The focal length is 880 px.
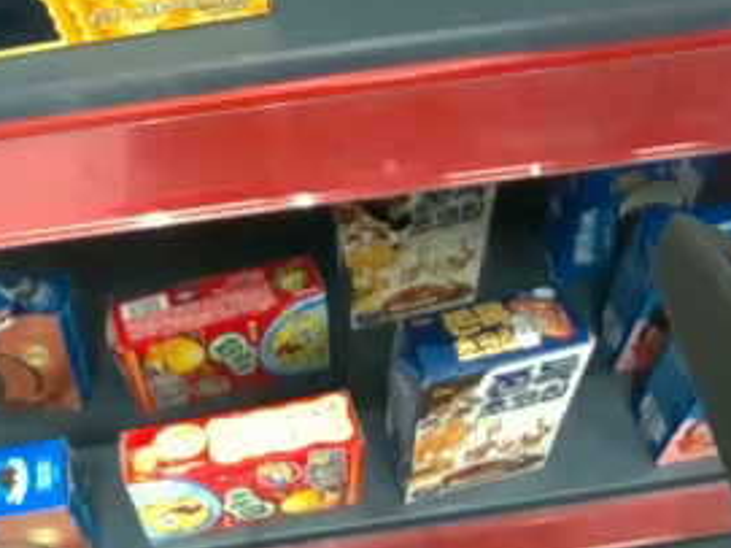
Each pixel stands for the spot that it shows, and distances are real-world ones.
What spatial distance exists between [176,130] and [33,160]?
0.044 meters

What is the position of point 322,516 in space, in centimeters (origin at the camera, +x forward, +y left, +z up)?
(60.3, 2.9, -16.4)

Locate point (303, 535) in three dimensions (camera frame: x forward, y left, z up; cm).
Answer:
(59.3, 4.1, -17.4)

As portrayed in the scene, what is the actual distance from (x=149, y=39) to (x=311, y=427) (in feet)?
1.122

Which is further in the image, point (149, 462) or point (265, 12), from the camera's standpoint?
point (149, 462)

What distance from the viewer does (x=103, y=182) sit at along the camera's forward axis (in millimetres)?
268

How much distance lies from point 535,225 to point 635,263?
102 millimetres

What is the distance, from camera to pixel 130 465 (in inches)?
21.32

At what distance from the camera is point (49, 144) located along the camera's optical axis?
25.8 centimetres

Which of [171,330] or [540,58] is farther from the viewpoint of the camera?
[171,330]

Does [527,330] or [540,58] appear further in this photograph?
[527,330]

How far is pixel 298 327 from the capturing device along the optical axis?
1.995 ft

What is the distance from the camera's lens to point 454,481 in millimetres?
601

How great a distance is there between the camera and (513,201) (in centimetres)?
73.6

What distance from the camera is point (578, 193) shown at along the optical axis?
649 millimetres

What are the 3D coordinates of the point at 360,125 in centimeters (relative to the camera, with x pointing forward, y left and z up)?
(27.8, 0.2, 4.6)

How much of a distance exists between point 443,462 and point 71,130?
38.5 cm

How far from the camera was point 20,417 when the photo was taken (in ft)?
1.973

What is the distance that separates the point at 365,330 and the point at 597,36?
403 mm

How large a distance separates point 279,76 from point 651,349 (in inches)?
18.01

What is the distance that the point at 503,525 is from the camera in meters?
0.616
